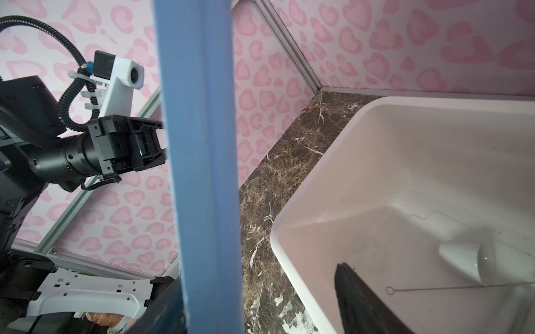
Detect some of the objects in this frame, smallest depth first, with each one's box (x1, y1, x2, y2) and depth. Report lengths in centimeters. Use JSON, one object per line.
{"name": "white cup", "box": [439, 241, 495, 286], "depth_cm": 20.4}
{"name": "white plastic tub", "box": [271, 97, 535, 334], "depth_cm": 30.8}
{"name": "thin metal rod", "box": [35, 86, 161, 254], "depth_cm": 60.6}
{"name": "thin metal rod", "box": [253, 0, 322, 94], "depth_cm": 61.0}

